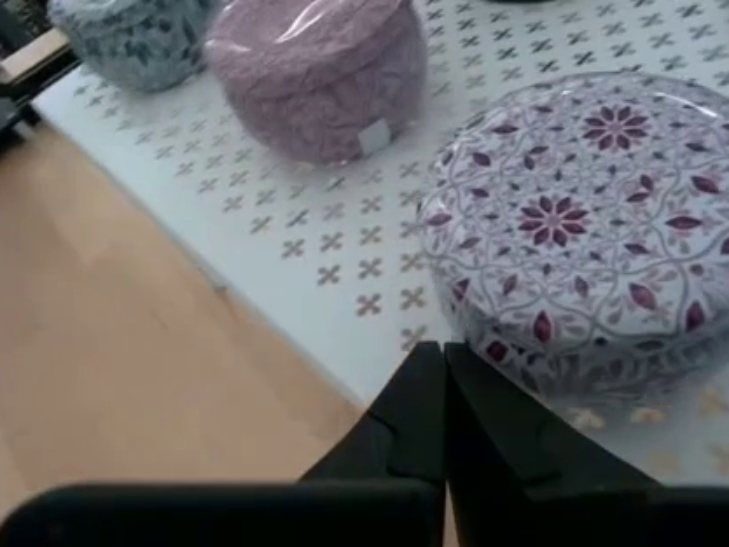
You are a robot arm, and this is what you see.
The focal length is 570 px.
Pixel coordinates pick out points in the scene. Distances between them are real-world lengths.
<question>How far does the spot at pixel <123, 345> sit from the spot at pixel <670, 381>?</question>
<answer>~35 cm.</answer>
<question>How far does the spot at pixel <479, 173> sit from the spot at pixel <467, 311>?</question>
<answer>~3 cm.</answer>
<question>How far does the spot at pixel <104, 84> sit from the spot at pixel <170, 121>?</question>
<answer>~6 cm.</answer>
